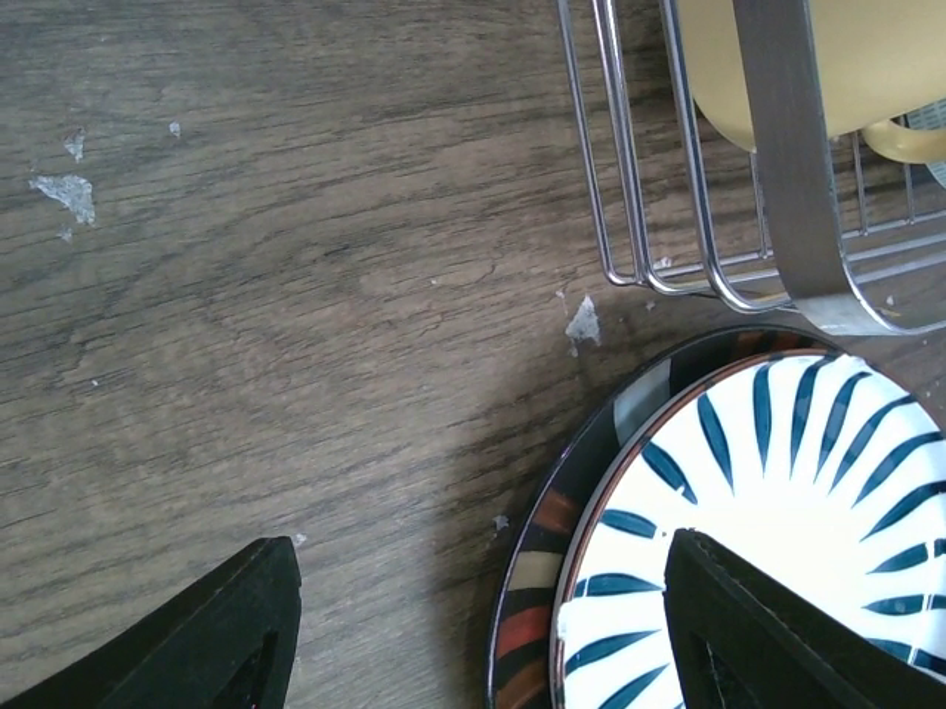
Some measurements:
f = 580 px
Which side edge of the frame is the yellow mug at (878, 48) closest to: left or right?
Right
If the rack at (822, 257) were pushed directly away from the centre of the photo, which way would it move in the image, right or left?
Right
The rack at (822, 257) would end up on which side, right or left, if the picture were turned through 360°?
Right
